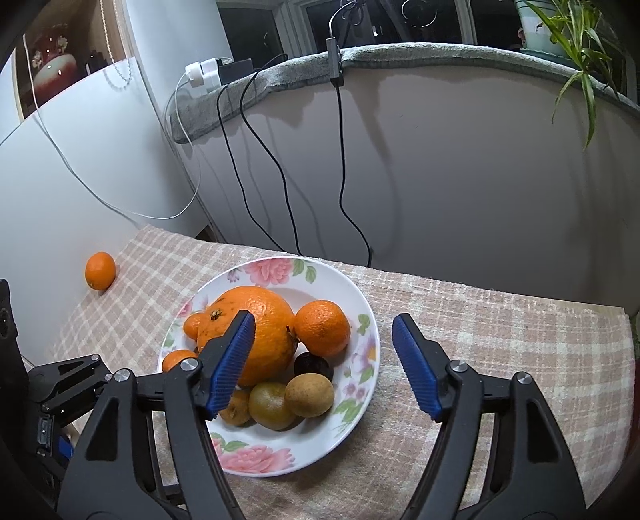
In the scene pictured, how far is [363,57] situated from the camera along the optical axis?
21.7 centimetres

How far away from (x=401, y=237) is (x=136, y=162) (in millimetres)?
577

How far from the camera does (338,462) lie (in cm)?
11.4

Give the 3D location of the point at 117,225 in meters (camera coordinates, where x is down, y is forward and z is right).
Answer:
(-0.060, 0.393, -0.443)

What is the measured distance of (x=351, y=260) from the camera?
1.651 ft

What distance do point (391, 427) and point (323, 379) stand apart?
0.061m

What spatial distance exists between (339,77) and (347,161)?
14.1 cm

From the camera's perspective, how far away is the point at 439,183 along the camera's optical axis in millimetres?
306

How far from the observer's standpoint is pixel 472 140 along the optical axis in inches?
9.49

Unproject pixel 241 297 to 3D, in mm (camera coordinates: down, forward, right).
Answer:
(29, 151, -52)

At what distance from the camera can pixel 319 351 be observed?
143 mm

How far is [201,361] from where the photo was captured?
0.076 metres

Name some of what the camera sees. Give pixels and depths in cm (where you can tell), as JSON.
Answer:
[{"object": "big orange", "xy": [264, 332], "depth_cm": 13.7}, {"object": "white panel", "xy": [67, 200]}]

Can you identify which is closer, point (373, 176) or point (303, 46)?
point (373, 176)

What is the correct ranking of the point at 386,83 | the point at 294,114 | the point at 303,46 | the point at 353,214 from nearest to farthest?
the point at 386,83 → the point at 294,114 → the point at 353,214 → the point at 303,46

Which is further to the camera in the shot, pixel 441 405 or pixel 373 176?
pixel 373 176

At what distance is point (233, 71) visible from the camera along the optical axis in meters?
0.334

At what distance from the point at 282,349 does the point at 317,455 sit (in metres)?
0.068
